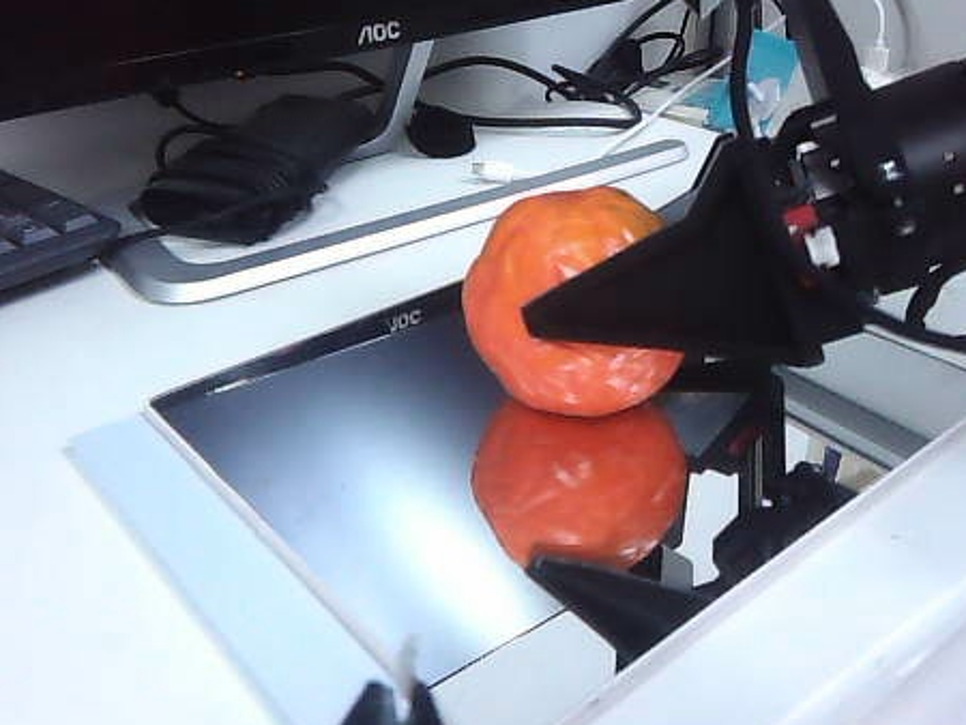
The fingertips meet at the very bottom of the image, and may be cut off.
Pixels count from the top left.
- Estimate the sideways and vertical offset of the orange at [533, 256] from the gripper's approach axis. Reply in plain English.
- Move 2 centimetres to the right and 5 centimetres down.
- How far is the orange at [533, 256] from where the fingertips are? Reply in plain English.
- About 22 centimetres.
